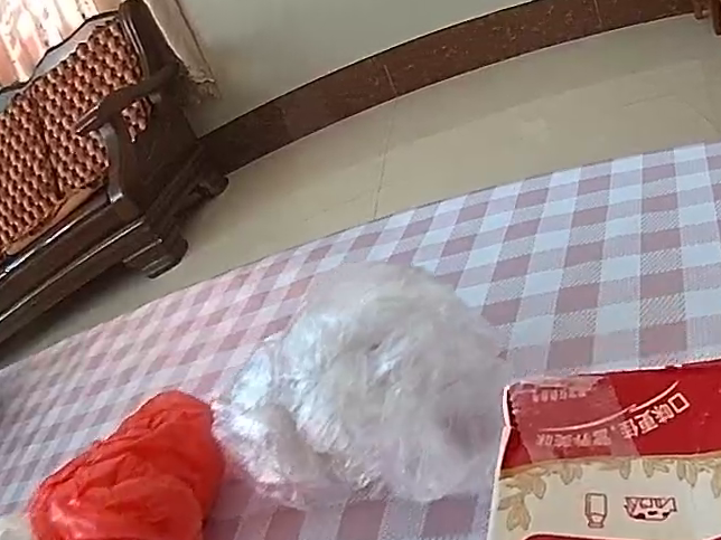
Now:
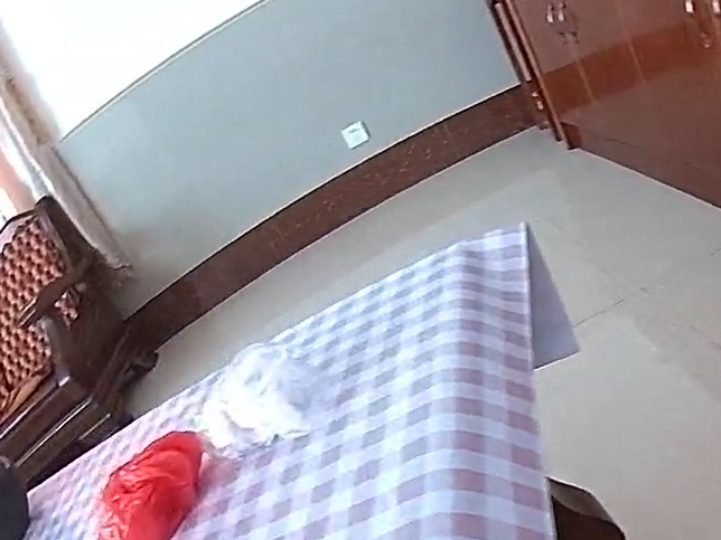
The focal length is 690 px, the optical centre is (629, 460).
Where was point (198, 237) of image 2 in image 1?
[295, 62]
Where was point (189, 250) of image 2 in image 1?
[282, 74]
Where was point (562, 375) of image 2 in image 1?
hidden
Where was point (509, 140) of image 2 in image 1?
[661, 22]
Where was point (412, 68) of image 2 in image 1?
out of view
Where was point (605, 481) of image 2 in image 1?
out of view
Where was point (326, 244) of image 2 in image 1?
[435, 92]
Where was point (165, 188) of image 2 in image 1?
[266, 5]
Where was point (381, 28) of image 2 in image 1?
out of view
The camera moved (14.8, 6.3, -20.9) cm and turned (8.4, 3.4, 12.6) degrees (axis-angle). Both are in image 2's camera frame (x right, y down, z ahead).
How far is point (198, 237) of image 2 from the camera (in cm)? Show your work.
In image 1: (295, 62)
Lens distortion: too large to triangulate
Estimated depth ≈ 223.6 cm
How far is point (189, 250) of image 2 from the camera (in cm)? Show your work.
In image 1: (282, 74)
Lens distortion: too large to triangulate
Estimated depth ≈ 224.5 cm
